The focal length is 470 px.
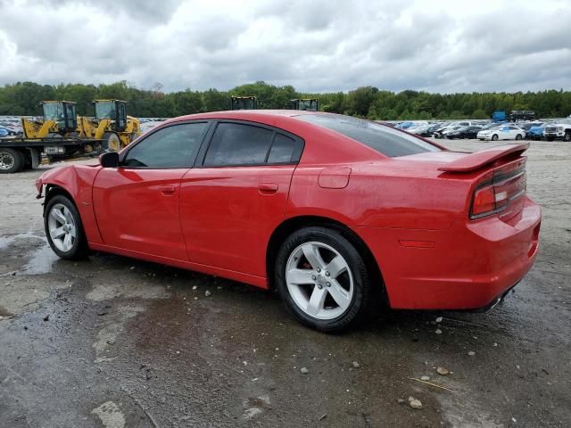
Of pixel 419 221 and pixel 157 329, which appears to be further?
pixel 157 329

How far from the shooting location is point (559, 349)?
2928mm

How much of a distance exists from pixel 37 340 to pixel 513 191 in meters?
3.33

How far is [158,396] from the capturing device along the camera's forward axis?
253cm

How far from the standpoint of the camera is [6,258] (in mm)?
5188

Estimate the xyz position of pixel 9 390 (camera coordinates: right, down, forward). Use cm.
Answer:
(-155, 99, 262)

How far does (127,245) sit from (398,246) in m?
2.62

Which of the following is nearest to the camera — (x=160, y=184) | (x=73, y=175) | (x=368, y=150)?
(x=368, y=150)

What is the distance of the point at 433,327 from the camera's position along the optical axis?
3.29m

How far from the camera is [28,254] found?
17.4 ft

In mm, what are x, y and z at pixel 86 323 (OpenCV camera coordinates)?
(-1476, 809, 3463)

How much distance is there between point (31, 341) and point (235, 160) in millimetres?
1901

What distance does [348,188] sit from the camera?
2.91m

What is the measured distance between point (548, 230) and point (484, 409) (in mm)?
4289

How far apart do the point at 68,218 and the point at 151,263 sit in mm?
994

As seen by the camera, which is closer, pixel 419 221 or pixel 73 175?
pixel 419 221

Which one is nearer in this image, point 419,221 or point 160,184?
point 419,221

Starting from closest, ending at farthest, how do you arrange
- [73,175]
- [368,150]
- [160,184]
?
1. [368,150]
2. [160,184]
3. [73,175]

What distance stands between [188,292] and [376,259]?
6.02ft

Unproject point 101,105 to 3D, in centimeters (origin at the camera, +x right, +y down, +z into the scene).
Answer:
(-943, -555, 2394)

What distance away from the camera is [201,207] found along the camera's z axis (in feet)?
11.9

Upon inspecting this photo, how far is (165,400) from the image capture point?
8.18ft

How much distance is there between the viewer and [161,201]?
3889mm
